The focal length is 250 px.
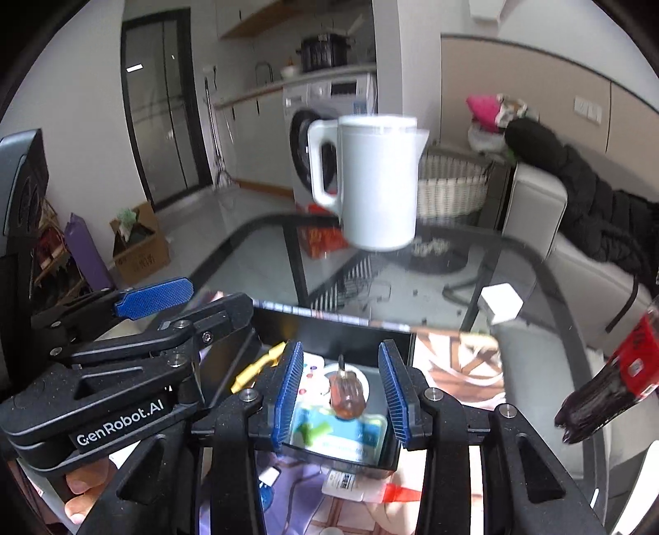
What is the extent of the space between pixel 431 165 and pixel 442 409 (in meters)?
1.169

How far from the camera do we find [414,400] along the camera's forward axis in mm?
76

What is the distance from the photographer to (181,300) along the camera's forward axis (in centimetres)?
15.1

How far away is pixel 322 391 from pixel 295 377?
0.134m

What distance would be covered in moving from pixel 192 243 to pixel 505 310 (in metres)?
1.692

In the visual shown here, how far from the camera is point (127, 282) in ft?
3.531

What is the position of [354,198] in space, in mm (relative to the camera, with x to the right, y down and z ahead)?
(22, -145, 406)

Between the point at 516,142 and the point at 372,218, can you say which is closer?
the point at 372,218

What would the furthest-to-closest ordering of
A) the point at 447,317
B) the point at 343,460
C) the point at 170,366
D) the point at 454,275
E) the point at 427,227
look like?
the point at 427,227, the point at 454,275, the point at 447,317, the point at 343,460, the point at 170,366

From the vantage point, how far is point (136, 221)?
1053mm

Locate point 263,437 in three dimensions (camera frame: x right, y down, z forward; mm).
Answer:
(-24, 46, 64)

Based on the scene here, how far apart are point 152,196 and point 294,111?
5.275 feet

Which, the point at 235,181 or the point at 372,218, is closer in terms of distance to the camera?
the point at 372,218

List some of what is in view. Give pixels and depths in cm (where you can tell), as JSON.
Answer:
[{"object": "printed mat", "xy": [453, 371], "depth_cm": 24.9}, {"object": "red-labelled bottle", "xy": [618, 371]}, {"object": "orange-handled screwdriver", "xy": [347, 395], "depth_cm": 17.8}]

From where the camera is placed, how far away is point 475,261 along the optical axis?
40.2 centimetres

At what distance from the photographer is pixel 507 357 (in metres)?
0.253

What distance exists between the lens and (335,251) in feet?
1.461

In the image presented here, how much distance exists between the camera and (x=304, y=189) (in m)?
1.415
